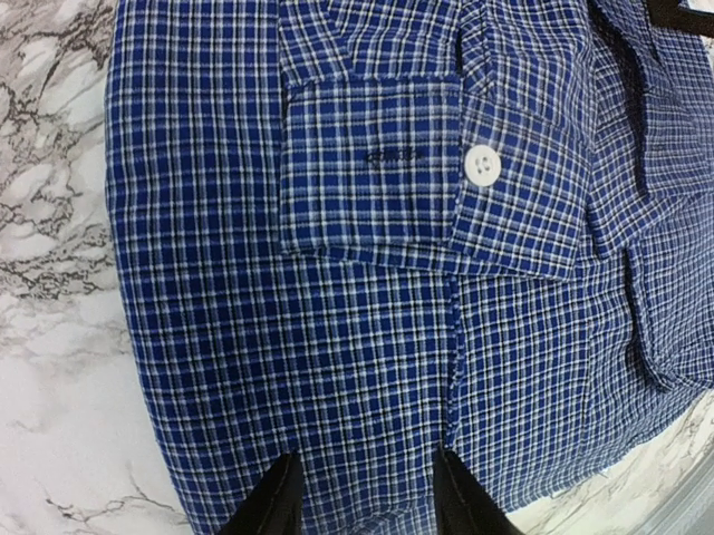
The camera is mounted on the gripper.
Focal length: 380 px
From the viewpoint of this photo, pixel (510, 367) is 5.2 inches away.
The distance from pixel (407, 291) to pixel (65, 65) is 5.9 inches.
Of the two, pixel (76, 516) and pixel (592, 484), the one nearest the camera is pixel (76, 516).
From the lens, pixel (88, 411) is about 4.2 inches away.
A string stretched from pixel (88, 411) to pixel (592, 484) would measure 9.9 inches.
